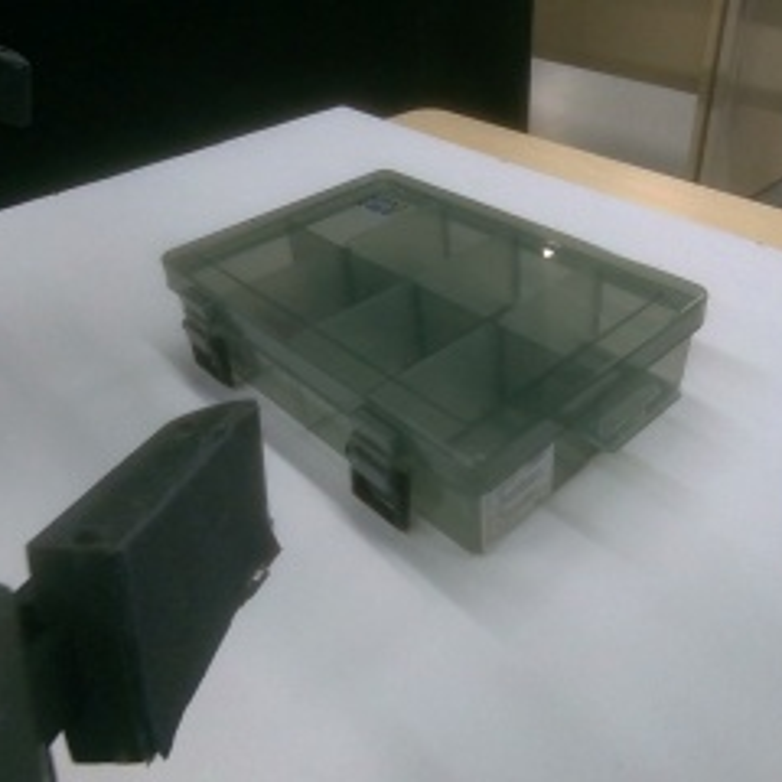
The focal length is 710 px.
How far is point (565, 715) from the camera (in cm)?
19.0
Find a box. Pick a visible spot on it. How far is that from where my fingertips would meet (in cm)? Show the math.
Where the fingertips would meet: pixel (527, 444), depth ≈ 11.2 cm
Box: pixel (470, 347), depth ≈ 25.4 cm
Ahead = object depth - fingertip depth = 25.4 - 11.2 = 14.2 cm
Right of the fingertips ≈ -0.9 cm
Down from the fingertips ≈ -2.5 cm
Straight-line distance = √(ahead² + right² + down²) = √(14.2² + (-0.9)² + (-2.5)²) = 14.4 cm
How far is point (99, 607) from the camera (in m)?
0.066
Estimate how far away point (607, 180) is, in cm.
52.2
